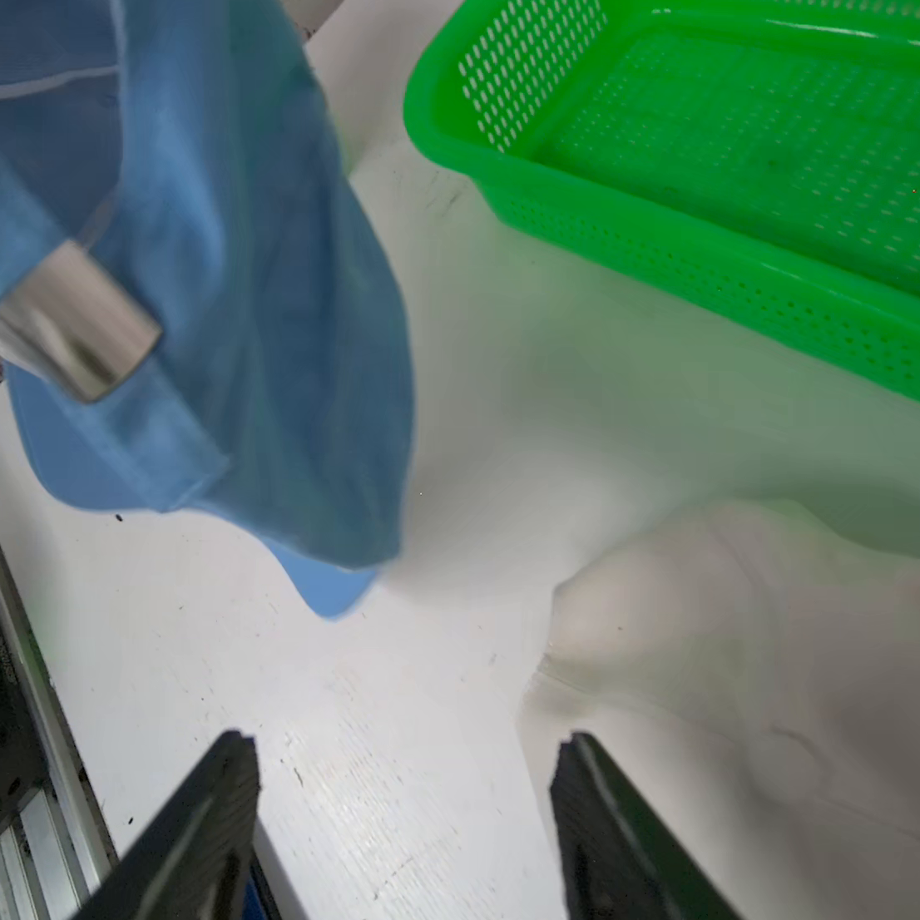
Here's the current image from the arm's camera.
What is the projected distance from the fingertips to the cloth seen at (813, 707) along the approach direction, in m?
Close to 0.038 meters.
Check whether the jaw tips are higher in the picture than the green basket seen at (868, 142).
No.
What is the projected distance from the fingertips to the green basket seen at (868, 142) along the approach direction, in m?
Close to 0.298 meters.
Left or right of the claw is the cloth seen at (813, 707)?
Easy: right.
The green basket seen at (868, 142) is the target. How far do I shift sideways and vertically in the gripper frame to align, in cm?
It's 26.8 centimeters to the right and 8.8 centimeters up in the gripper's frame.
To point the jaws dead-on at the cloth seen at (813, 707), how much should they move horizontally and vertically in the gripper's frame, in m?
Aligning the claw with the cloth seen at (813, 707) in gripper coordinates takes 0.106 meters to the right and 0.033 meters down.
